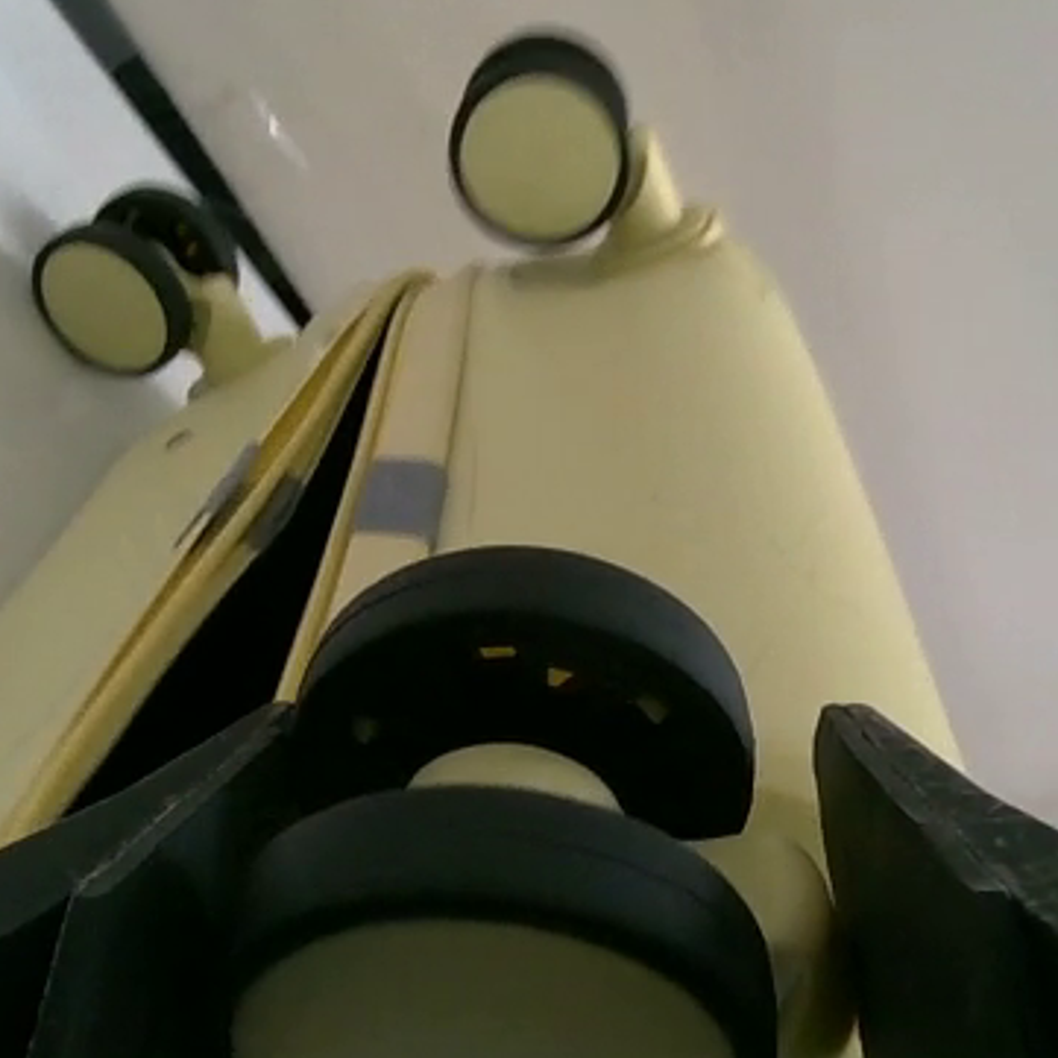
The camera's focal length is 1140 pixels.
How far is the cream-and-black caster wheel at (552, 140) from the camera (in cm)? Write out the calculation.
Real span ~ 5.7 cm
Endpoints: (452, 140), (628, 140)
Span in pixels = 628 - 452 = 176 px
Depth = focal length * real span / span in pixels = 1140 * 5.7 / 176 = 36.9 cm
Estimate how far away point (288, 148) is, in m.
0.561
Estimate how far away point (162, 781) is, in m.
0.113
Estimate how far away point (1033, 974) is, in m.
0.072
